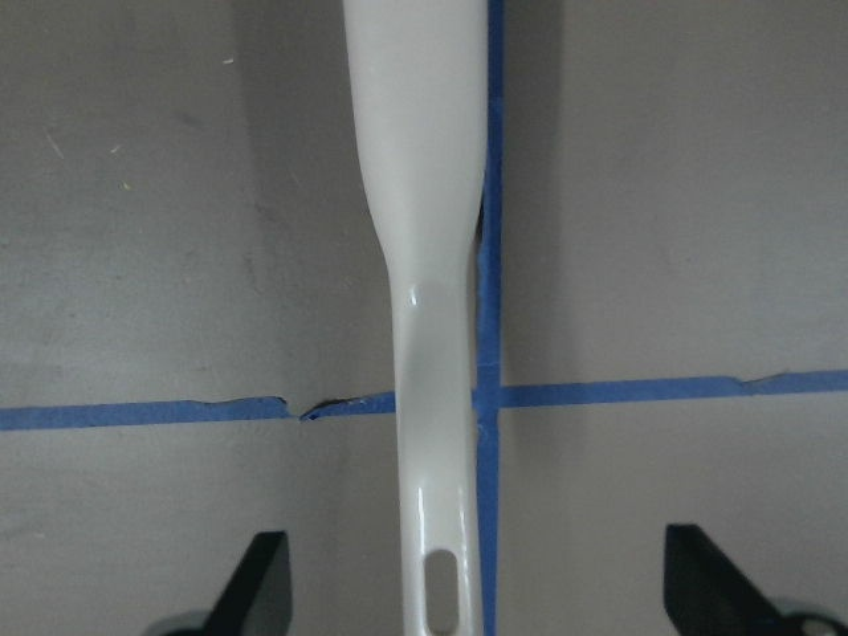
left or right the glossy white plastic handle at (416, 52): left
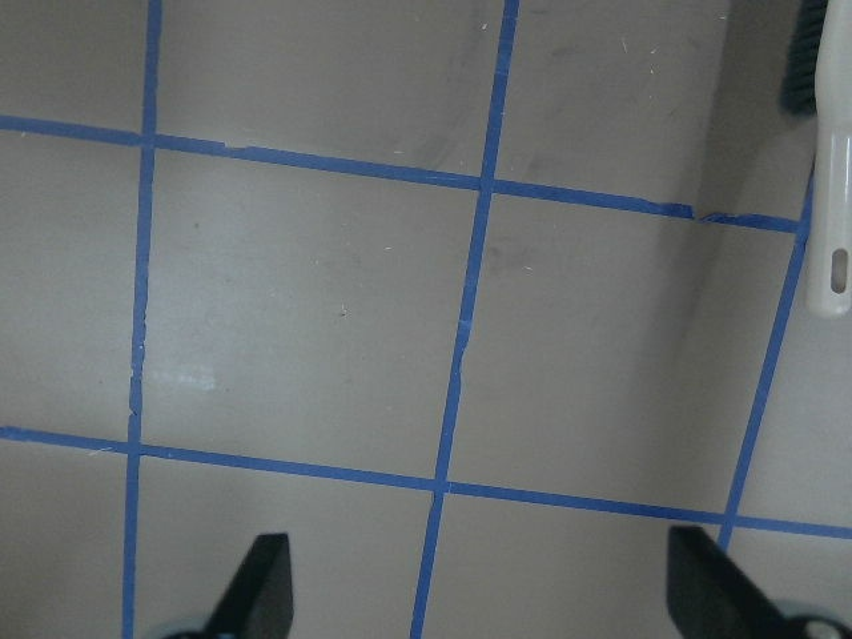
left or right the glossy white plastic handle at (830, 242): right
